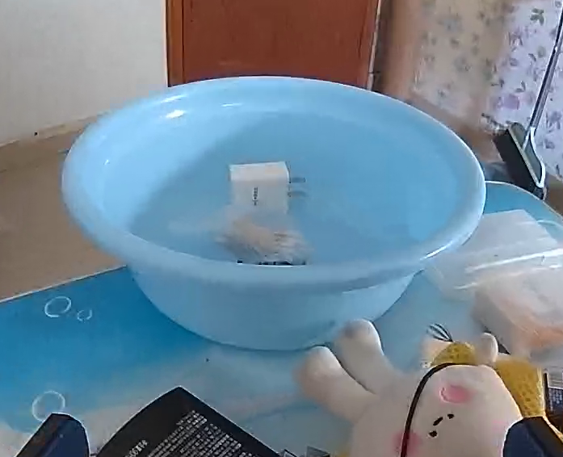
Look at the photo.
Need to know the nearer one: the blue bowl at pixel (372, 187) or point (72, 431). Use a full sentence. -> The blue bowl at pixel (372, 187) and point (72, 431) differ in depth, and the closer of them is point (72, 431).
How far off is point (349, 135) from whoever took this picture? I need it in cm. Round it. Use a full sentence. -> The distance between the lens and point (349, 135) is 38 cm.
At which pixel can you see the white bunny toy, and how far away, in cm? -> (429, 437), 17 cm
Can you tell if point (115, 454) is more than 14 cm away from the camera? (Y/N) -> Y
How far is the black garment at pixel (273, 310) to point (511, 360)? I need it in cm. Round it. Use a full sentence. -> There isn't a black garment in this view.
